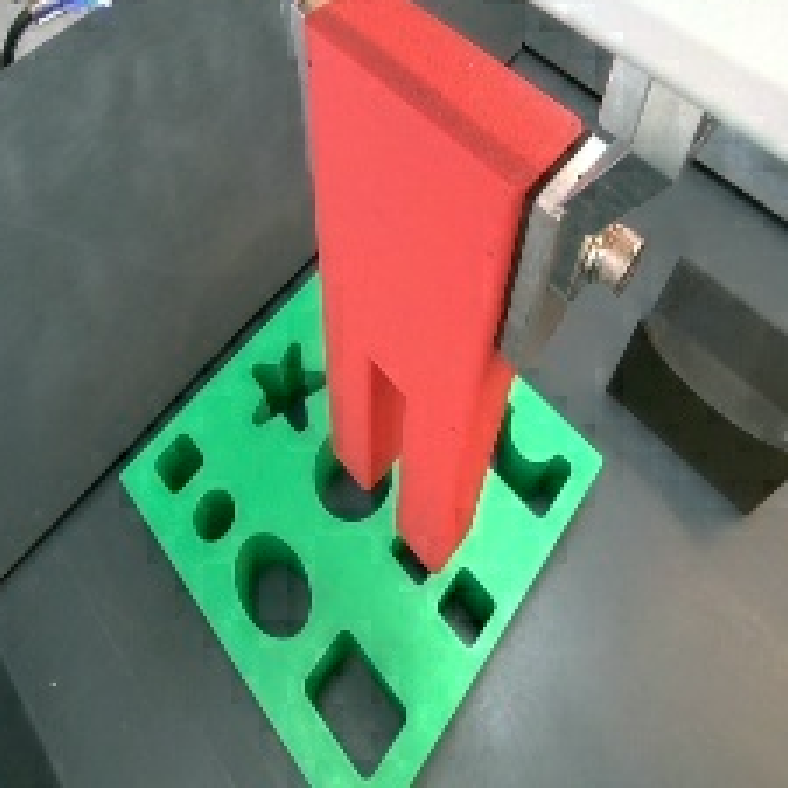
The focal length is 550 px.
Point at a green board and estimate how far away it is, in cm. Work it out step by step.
Location: (369, 562)
Edge pixels: (161, 427), (498, 635)
Apparent size = √((498 - 161)² + (635 - 427)²) = 396 px
Physical size ≈ 23.9 cm
Depth = focal length · physical size / apparent size = 550 · 23.9 / 396 = 33.2 cm
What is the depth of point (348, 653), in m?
0.351
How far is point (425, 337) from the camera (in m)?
0.153
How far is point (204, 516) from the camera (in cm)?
36.0
